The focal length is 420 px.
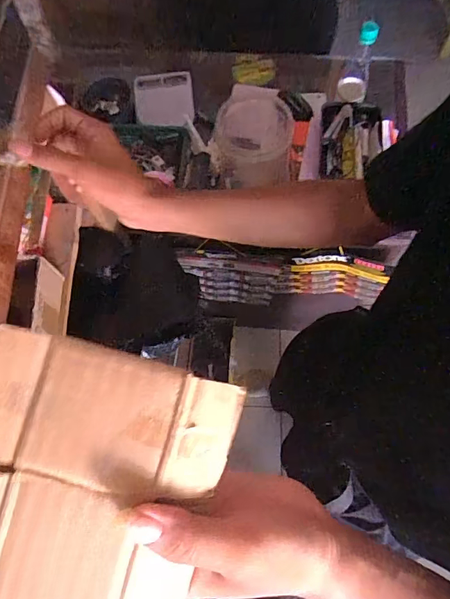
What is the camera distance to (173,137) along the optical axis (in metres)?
1.025

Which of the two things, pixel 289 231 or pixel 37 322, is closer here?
pixel 289 231

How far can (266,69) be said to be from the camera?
1188 millimetres

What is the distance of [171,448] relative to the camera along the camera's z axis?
178 millimetres

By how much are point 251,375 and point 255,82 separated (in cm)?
96.5

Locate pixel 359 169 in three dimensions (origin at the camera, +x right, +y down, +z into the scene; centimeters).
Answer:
(25.4, -24.5, 81.1)

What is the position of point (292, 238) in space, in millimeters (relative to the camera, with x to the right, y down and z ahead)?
(77, -69, 487)

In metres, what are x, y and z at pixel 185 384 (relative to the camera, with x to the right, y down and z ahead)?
(-0.017, 0.038, 0.181)

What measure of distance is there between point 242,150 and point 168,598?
952 mm

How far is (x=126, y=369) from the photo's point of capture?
179mm

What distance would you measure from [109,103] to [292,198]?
804 mm

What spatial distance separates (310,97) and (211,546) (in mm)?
1124

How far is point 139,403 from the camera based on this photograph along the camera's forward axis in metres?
0.178

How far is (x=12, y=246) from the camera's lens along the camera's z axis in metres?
0.463

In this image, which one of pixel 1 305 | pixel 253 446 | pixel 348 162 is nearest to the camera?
pixel 1 305

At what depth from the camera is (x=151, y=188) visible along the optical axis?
1.409 feet

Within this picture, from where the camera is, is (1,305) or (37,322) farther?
(37,322)

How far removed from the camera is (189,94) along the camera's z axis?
1115mm

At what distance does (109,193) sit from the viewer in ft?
1.369

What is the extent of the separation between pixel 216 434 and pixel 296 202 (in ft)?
1.102

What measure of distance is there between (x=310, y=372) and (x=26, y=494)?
501mm

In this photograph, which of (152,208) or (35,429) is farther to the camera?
(152,208)

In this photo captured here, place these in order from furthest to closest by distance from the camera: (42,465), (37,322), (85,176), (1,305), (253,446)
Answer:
1. (253,446)
2. (37,322)
3. (1,305)
4. (85,176)
5. (42,465)
